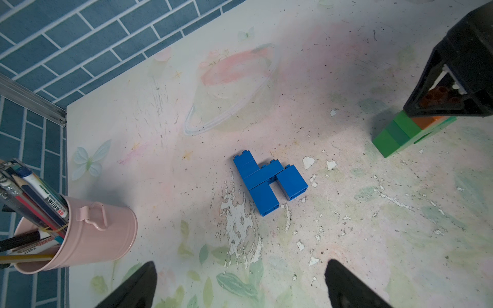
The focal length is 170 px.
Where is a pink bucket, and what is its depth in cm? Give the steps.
Location: (101, 231)
Opposite edges: (67, 197), (79, 264)
Size in pixels = √((79 - 67)² + (264 - 197)²) = 68 px
True size ≈ 9.3 cm
Distance = focal length × true size / size in pixels = 170 × 9.3 / 68 = 23.3 cm
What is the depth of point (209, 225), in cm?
29.5
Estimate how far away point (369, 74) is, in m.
0.316
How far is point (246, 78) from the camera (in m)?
0.376
